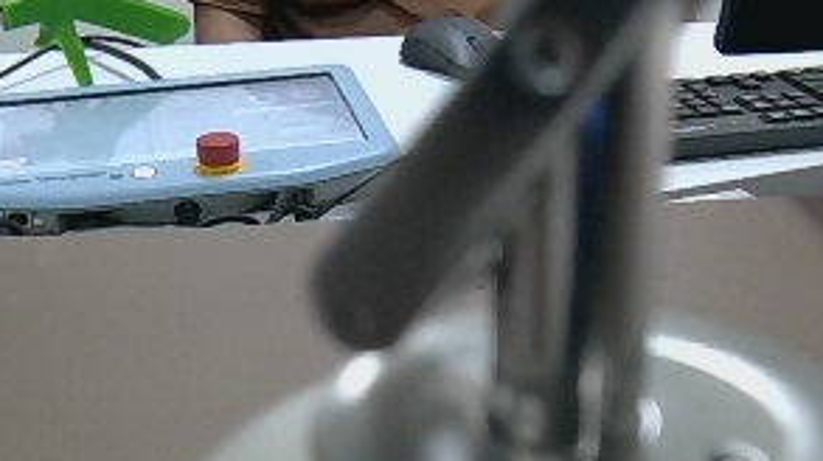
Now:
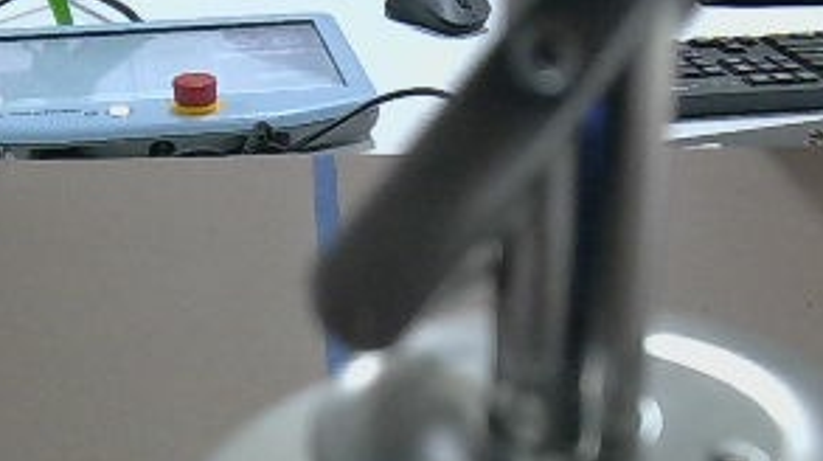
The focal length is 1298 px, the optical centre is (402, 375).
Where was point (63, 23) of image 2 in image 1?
[83, 84]
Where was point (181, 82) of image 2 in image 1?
[204, 142]
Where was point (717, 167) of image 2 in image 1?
[739, 216]
